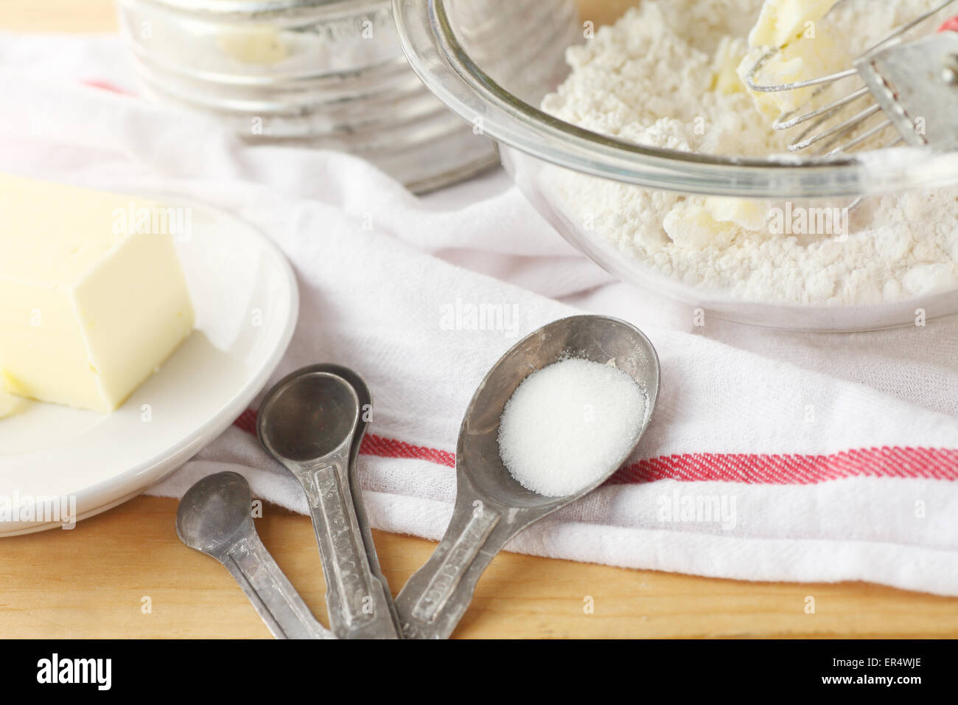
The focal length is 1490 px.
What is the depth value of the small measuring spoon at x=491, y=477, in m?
0.338 m.
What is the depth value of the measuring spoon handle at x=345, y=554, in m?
0.327 m.
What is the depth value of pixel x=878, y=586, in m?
0.317 m.
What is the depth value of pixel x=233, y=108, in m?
0.439 m.
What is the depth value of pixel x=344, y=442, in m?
0.354 m.
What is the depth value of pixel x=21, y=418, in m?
0.373 m.
